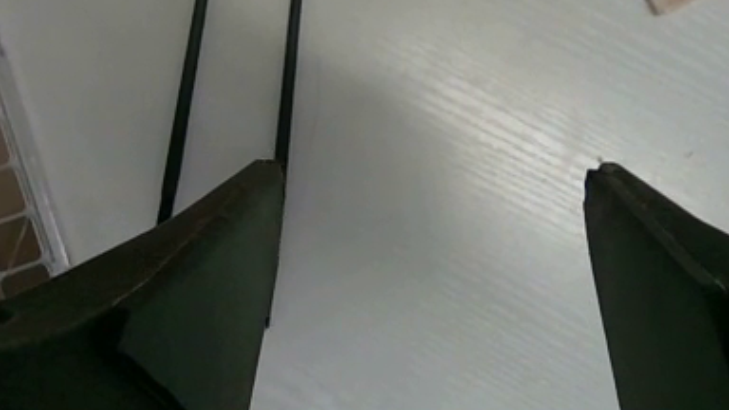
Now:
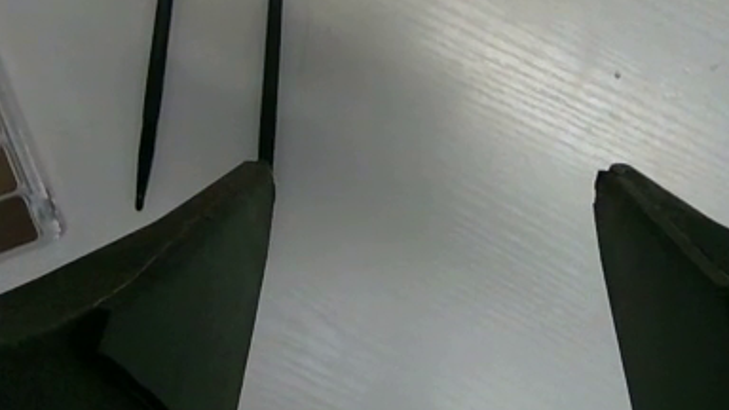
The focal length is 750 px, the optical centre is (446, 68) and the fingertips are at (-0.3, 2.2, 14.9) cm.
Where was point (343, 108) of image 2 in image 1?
[346, 182]
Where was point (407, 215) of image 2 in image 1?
[402, 286]
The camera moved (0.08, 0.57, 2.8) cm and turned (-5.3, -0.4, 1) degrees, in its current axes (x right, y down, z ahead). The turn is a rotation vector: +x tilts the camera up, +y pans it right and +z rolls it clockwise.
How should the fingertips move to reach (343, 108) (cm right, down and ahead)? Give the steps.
Same point in image 1: (346, 182)
Lens distortion: small, but there's too little parallax to triangulate reliably
Depth by eye ≈ 29.7 cm
Right of the camera = (x - centre x) · depth / focal length = (343 - 446) · 29.7 / 750 = -4.1 cm
Down from the camera = (y - centre y) · depth / focal length = (108 - 68) · 29.7 / 750 = 1.6 cm
From the fingertips = (right, down, depth) - fingertips = (-4.1, 1.6, 29.7) - (-0.3, 2.2, 14.9) = (-3.8, -0.6, 14.8) cm
Would closing now pinch that exact spot? no
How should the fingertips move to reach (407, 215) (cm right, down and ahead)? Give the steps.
Same point in image 1: (402, 286)
Lens distortion: small
With the camera's turn undone = (402, 286) rotated by (5.3, 0.4, -1) degrees = (411, 213)
Disparity in x = 411 - 407 = 4 px, too small to triangulate
Depth by eye ≈ 30.0 cm
Right of the camera = (x - centre x) · depth / focal length = (407 - 446) · 30.0 / 750 = -1.6 cm
Down from the camera = (y - centre y) · depth / focal length = (215 - 68) · 30.0 / 750 = 5.9 cm
From the fingertips = (right, down, depth) - fingertips = (-1.6, 5.9, 30.0) - (-0.3, 2.2, 14.9) = (-1.3, 3.7, 15.1) cm
Would closing now pinch that exact spot? no
